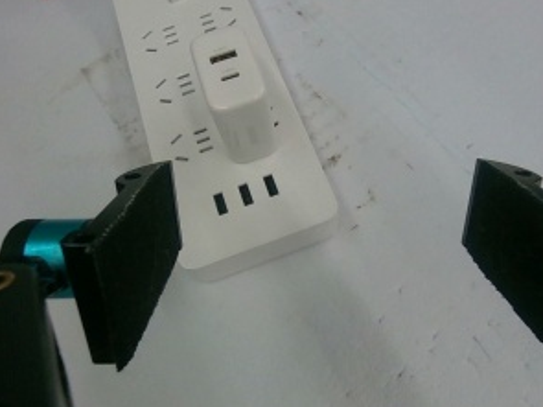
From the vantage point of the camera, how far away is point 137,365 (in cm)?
21.2

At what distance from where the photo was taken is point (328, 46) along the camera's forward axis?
27.7cm

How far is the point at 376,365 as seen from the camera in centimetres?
19.7

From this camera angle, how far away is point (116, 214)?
0.083 metres

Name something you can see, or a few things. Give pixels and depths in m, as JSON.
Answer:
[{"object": "charger", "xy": [234, 98], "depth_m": 0.176}]

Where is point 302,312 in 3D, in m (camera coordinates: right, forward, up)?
(0.017, 0.212, -0.058)

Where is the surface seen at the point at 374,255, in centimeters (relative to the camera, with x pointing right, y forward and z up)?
(5.7, 21.9, -2.9)

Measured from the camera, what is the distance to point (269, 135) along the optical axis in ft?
0.658

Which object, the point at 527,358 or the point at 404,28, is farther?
the point at 404,28

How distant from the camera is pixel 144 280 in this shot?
0.091 metres

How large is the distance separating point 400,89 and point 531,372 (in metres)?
0.177

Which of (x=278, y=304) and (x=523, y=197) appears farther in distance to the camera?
(x=278, y=304)

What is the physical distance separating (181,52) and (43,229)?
196 millimetres

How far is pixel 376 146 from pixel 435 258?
0.076 meters

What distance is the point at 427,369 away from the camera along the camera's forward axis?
0.634ft

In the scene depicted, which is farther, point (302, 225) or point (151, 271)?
point (302, 225)

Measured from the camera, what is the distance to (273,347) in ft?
0.679

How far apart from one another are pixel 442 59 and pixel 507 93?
46 mm
